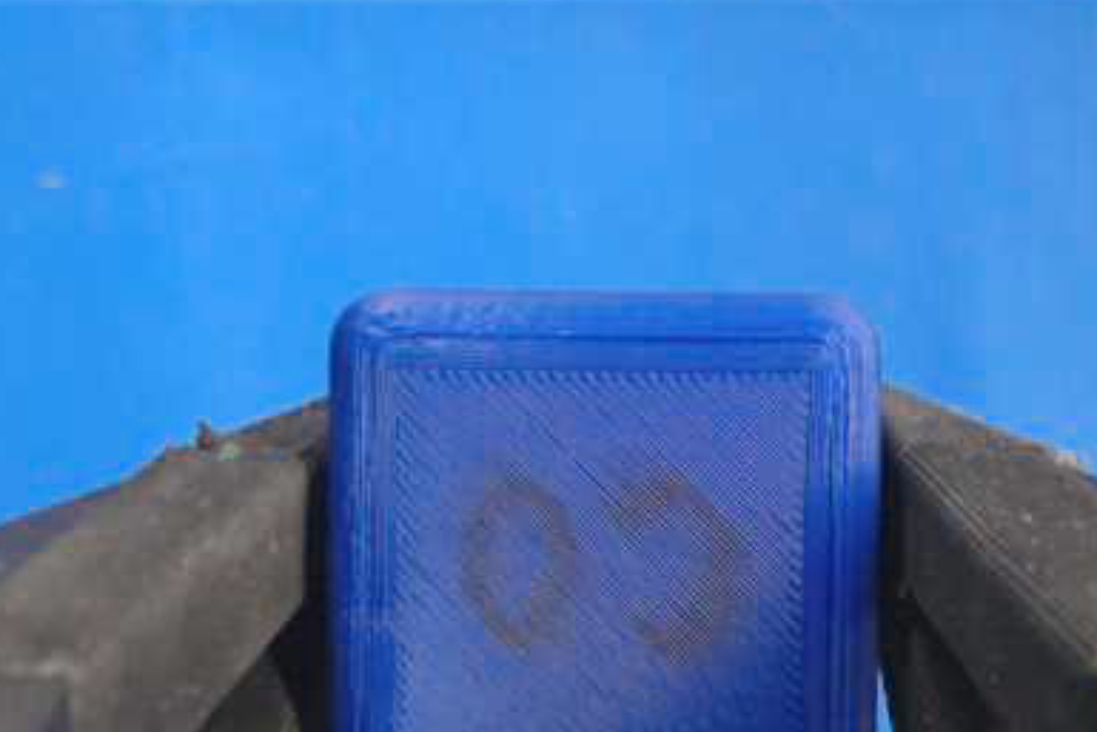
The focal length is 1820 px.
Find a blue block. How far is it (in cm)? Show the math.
Pixel: (605, 499)
Endpoints: (331, 558), (873, 558)
Apparent span = 873 - 331 = 542 px
Real span ~ 4.1 cm
Depth = focal length * real span / apparent span = 1820 * 4.1 / 542 = 13.8 cm
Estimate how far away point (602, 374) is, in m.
0.136
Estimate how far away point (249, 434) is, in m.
0.145
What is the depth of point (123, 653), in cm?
10.2
